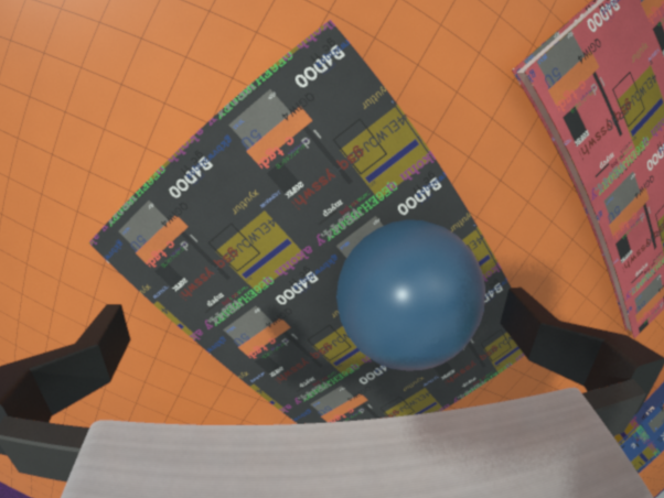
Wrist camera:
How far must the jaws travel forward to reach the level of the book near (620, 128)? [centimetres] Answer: That'd be 6.6cm.
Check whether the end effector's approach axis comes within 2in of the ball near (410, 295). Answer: yes
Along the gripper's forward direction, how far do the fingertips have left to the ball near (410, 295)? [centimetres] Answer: Close to 1.2cm.
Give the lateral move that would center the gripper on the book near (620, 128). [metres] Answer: Just about 0.154m right.
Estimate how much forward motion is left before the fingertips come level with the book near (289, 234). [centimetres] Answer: 6.1cm ahead.
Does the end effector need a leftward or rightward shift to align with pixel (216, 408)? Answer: I'm going with left.
